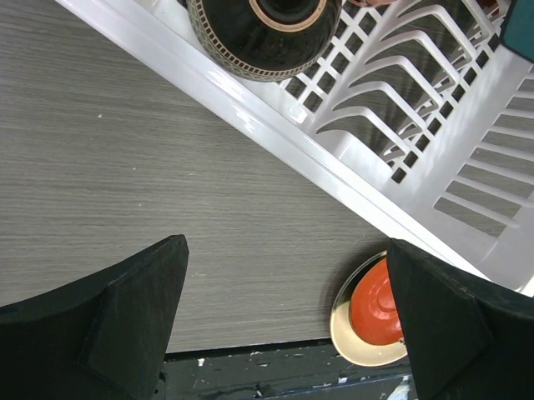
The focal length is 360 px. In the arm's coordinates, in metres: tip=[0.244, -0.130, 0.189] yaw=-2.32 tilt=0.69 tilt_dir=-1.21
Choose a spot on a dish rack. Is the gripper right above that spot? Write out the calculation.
Dish rack: pixel (477, 158)
Where the gripper would land: (215, 171)
Offset right in the image: about 0.249 m
Offset up in the image: about 0.006 m
Image right, in the arm's axes = (cos(yaw), sin(yaw)) = (cos(-2.32), sin(-2.32)) = (-0.681, -0.732)
Image up, in the arm's axes = (-sin(yaw), cos(yaw)) = (0.732, -0.681)
Move = offset right * image right + offset up * image up = 0.249 * (-0.681, -0.732) + 0.006 * (0.732, -0.681) = (-0.165, -0.186) m
Target = tip + move = (0.244, -0.130) + (-0.165, -0.186) = (0.079, -0.316) m
Length of the move = sqrt((-0.165)^2 + (-0.186)^2) = 0.249 m
Lined up (within 0.02 m)? 0.249 >= 0.02, so no
